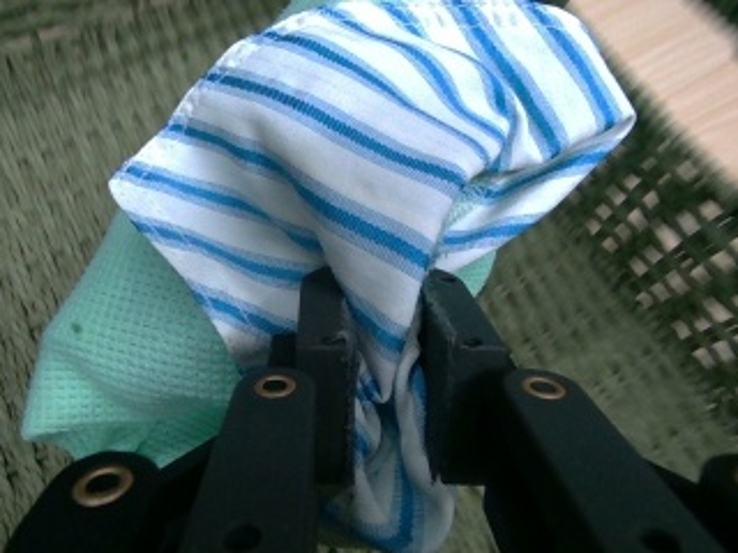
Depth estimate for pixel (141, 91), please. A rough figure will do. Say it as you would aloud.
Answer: Twenty-three centimetres.
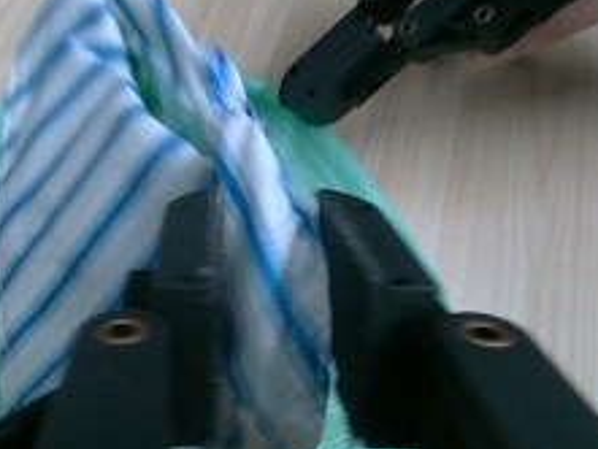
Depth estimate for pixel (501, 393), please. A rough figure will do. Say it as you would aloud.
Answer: Six centimetres.
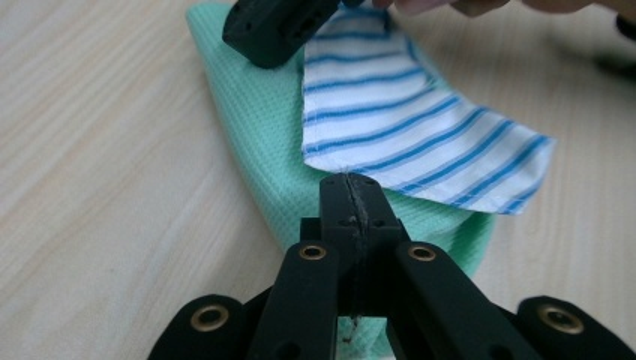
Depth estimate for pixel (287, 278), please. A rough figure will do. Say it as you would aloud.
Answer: Six centimetres.
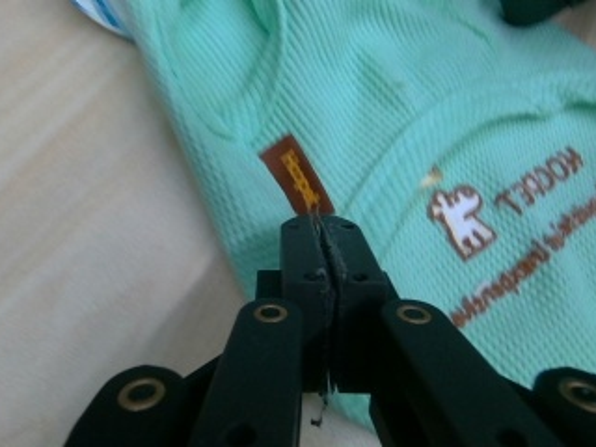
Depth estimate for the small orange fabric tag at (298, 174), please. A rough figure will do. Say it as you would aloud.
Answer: Twelve centimetres.
